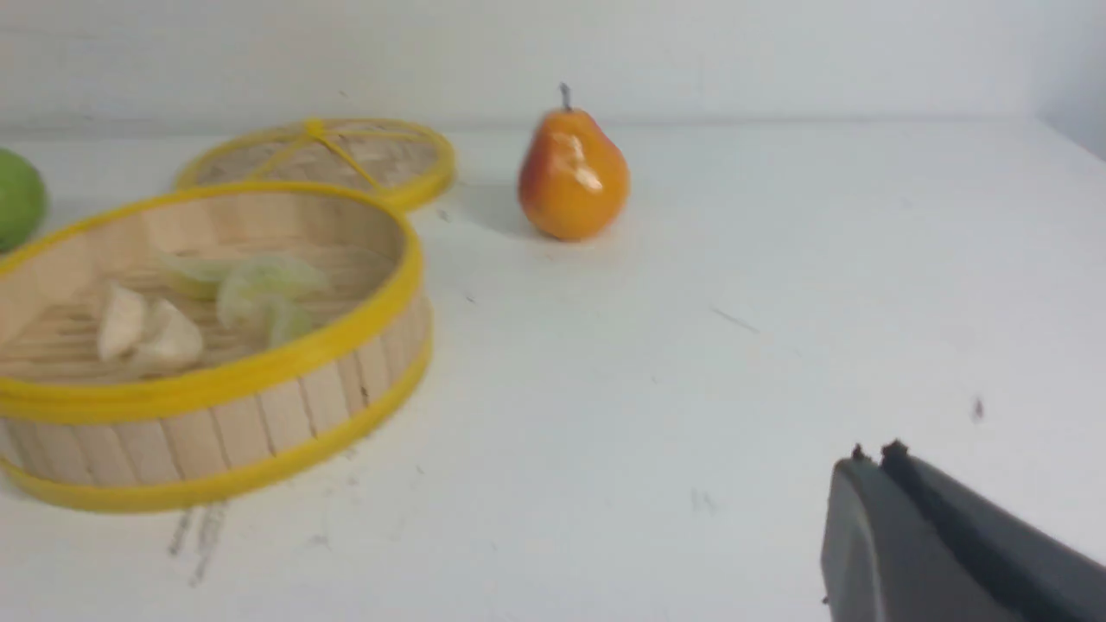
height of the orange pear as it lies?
8 centimetres.
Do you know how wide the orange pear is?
7 centimetres.
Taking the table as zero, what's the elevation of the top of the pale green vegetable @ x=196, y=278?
5 centimetres.
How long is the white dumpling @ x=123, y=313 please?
4 centimetres.
